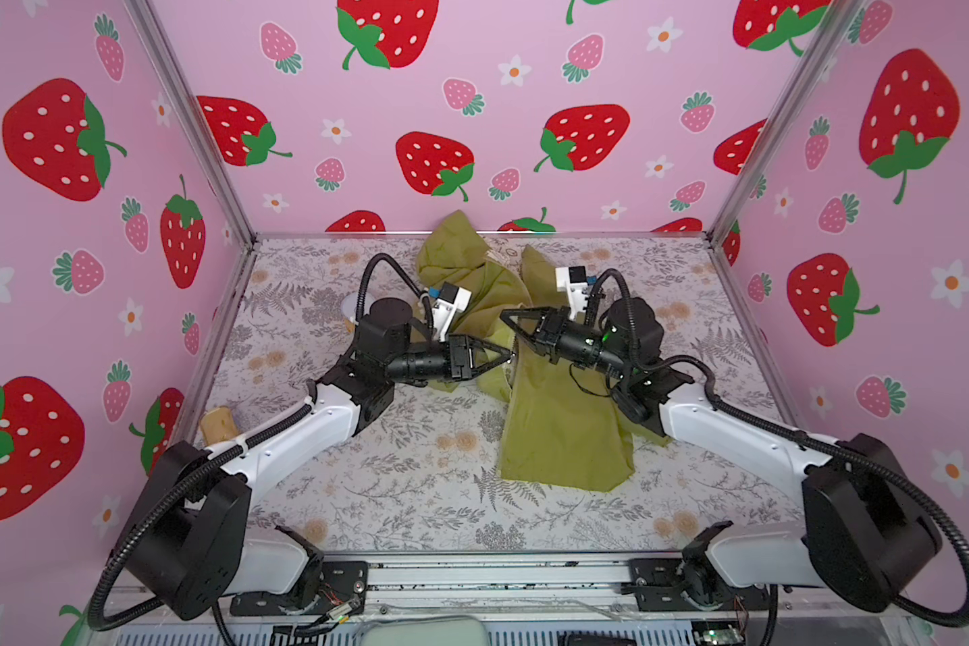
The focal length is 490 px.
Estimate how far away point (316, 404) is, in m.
0.569
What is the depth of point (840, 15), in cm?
84.9
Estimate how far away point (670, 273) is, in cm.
116.9
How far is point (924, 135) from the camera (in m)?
0.713
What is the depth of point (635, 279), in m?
1.160
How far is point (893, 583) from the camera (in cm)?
42.2
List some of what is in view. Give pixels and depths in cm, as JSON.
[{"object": "white device on rail", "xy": [439, 636], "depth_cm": 68.5}, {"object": "aluminium base rail", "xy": [660, 587], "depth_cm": 75.1}, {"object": "small white-lidded can", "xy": [349, 309], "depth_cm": 102.5}, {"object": "black device on rail", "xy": [595, 645], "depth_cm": 72.7}]
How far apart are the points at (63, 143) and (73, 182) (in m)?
0.055
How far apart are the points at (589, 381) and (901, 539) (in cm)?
35.2
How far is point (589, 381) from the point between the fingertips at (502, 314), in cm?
16.2
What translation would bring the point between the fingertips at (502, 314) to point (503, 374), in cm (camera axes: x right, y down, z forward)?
1.3, 11.9, 12.9
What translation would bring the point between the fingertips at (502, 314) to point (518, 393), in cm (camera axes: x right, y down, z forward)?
4.2, 15.6, 13.9
